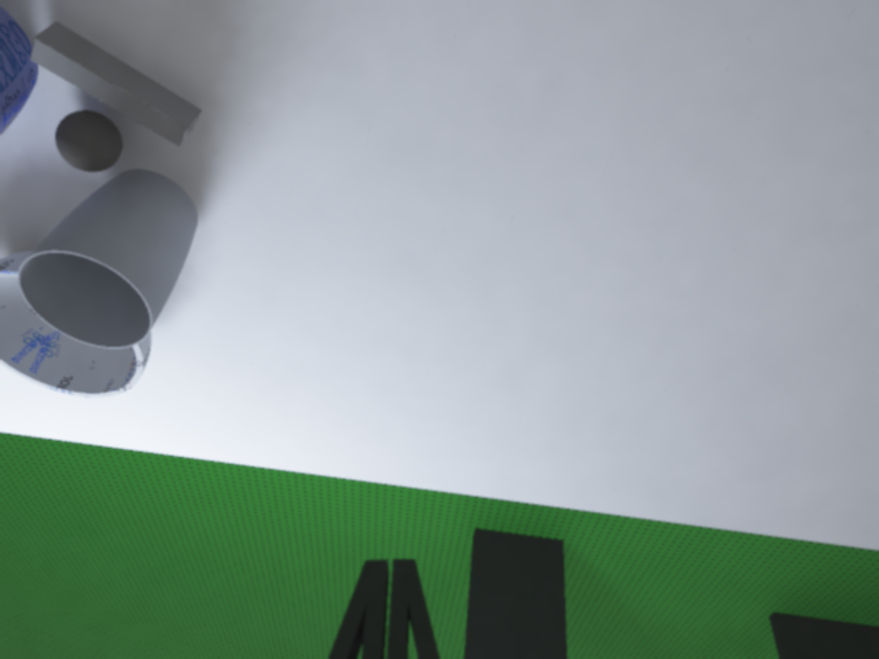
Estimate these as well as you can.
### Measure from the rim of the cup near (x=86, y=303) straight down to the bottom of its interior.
10.1 cm

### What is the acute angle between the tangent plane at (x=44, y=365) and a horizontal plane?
81°

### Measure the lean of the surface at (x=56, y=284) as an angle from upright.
2°

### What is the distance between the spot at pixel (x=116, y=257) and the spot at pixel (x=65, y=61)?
11.9 cm

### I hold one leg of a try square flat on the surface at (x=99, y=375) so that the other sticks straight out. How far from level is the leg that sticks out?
13°

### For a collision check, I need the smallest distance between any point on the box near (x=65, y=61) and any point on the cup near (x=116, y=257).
4.6 cm

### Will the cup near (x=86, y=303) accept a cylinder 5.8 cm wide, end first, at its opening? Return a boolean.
True

